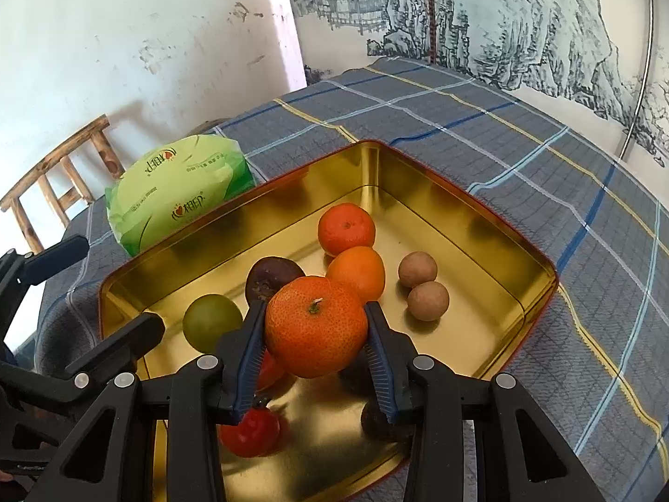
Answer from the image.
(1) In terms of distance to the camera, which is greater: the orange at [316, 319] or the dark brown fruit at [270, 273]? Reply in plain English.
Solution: In terms of distance to the camera, between the orange at [316, 319] and the dark brown fruit at [270, 273] the larger belongs to the dark brown fruit.
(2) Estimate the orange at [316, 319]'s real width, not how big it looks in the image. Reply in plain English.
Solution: The orange at [316, 319] has a width of 1.5 inches.
